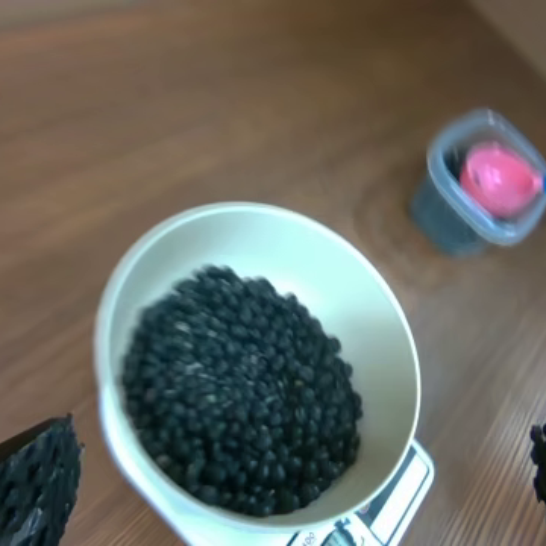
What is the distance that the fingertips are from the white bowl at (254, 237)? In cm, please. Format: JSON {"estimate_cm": 20.4}
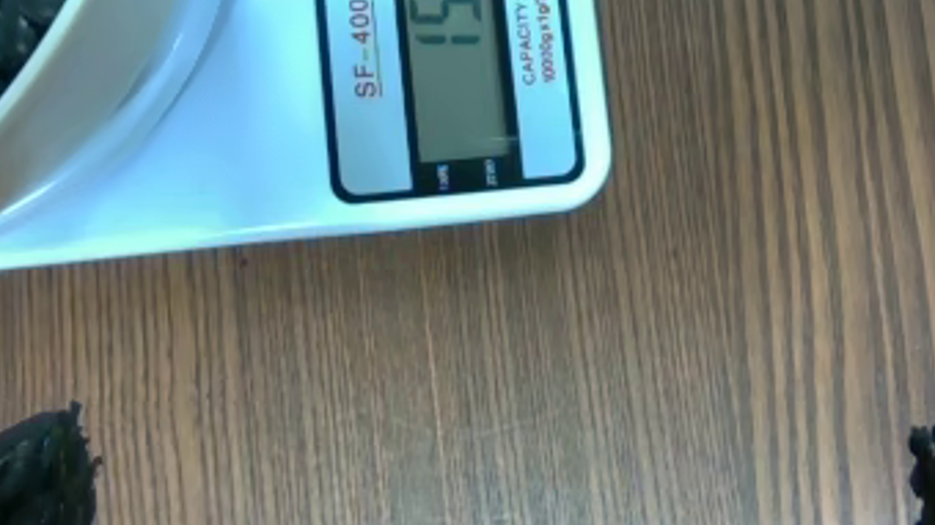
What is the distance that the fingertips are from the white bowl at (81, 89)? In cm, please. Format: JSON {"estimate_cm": 8.5}
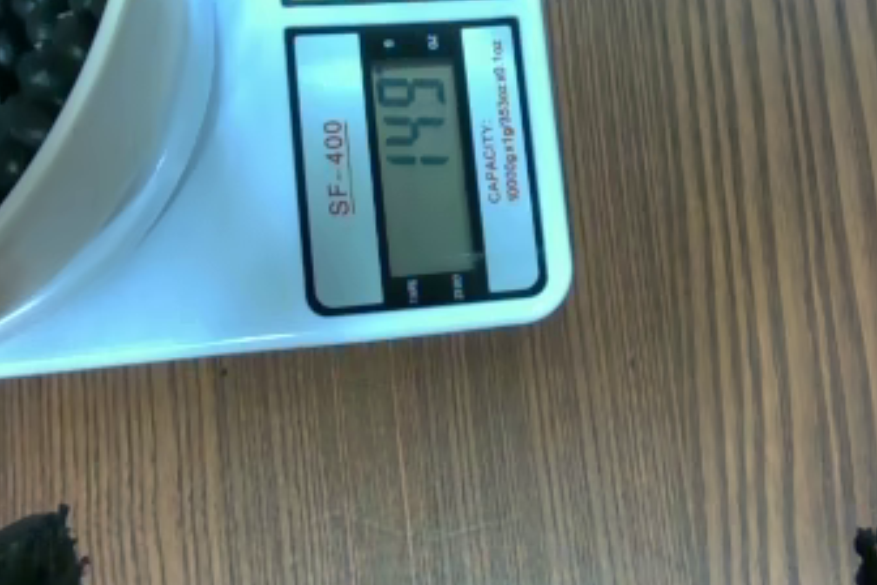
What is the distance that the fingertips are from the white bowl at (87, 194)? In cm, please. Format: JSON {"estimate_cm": 8.7}
